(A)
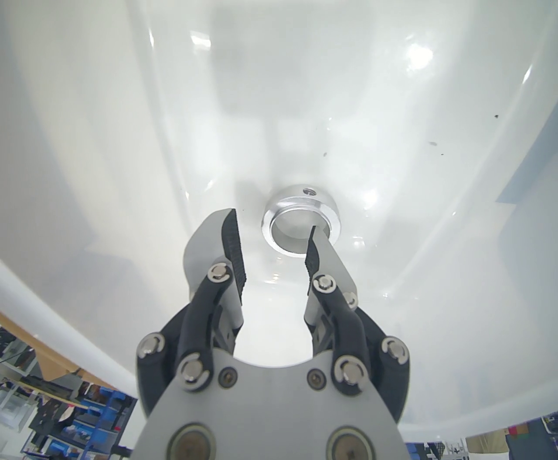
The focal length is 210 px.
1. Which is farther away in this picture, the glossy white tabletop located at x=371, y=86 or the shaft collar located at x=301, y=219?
shaft collar
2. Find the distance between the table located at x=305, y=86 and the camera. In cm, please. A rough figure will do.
9
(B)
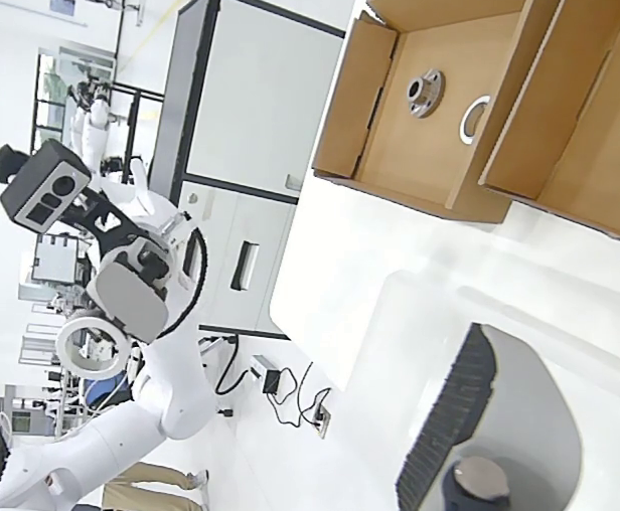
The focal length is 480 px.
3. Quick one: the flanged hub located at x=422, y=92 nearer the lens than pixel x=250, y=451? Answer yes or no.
Yes
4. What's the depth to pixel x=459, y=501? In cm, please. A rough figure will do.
7
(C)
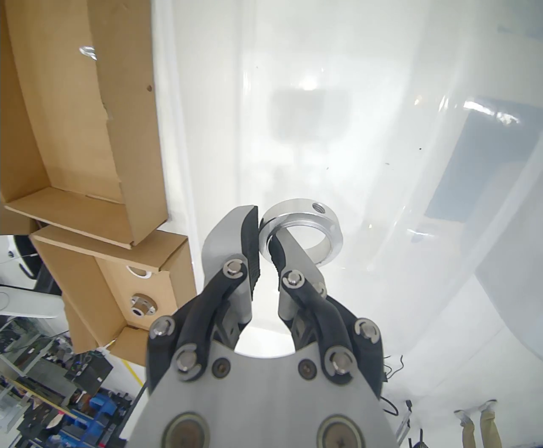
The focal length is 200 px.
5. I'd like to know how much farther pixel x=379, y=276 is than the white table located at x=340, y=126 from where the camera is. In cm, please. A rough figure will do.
7
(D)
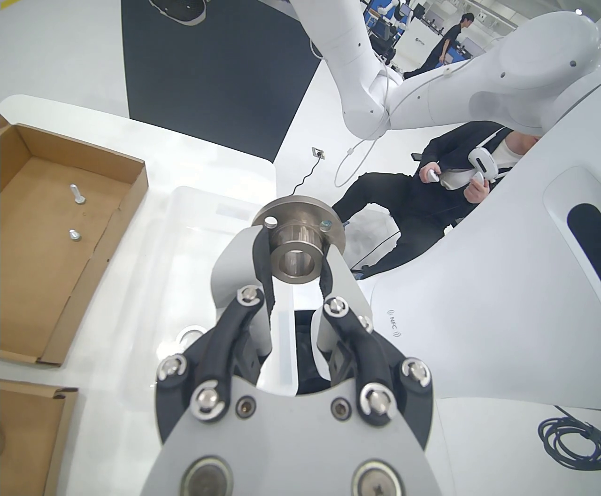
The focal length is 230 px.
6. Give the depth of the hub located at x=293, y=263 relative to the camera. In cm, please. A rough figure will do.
13
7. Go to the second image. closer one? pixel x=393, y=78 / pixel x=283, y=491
pixel x=393, y=78
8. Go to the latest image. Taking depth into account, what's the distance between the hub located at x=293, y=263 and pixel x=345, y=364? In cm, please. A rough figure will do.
6
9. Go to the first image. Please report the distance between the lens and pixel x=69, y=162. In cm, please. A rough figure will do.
14
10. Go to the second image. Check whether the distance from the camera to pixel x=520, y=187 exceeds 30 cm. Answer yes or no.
Yes
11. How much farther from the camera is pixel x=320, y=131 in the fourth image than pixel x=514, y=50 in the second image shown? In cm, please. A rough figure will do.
184
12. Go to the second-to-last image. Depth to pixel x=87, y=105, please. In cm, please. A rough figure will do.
21
